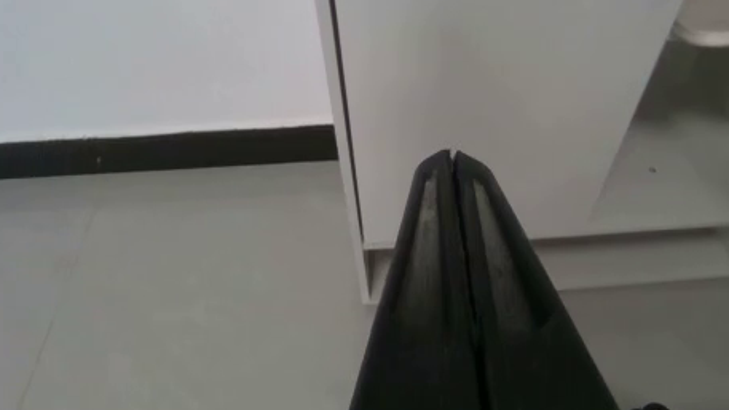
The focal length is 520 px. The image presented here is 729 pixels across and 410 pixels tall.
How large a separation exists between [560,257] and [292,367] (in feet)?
1.133

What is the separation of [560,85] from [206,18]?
1.326 feet

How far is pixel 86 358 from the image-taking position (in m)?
0.617

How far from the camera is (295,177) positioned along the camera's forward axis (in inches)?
28.75

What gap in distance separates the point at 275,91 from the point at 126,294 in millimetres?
306

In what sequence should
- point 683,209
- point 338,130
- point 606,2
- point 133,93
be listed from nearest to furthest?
1. point 606,2
2. point 338,130
3. point 683,209
4. point 133,93

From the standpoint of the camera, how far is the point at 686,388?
1.840 feet

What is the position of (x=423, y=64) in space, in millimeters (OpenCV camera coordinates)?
(40, -95, 346)

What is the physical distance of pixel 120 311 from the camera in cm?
64.4

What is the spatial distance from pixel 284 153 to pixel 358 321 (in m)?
0.256

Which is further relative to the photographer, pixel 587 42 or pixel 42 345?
pixel 42 345

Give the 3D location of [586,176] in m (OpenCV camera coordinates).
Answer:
(0.199, -0.026, 0.448)

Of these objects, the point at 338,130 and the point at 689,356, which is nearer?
the point at 338,130

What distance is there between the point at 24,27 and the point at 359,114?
1.471ft

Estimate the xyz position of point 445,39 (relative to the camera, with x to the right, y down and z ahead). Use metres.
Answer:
(0.053, -0.108, 0.331)

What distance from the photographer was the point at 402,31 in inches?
12.77

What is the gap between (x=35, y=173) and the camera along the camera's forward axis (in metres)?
0.739

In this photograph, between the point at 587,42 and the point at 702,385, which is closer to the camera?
the point at 587,42

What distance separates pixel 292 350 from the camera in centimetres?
60.4

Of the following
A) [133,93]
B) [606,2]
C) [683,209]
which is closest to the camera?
[606,2]

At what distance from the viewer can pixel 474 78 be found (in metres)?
0.357

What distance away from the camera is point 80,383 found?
60.2 centimetres

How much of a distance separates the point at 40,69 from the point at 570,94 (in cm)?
59.7
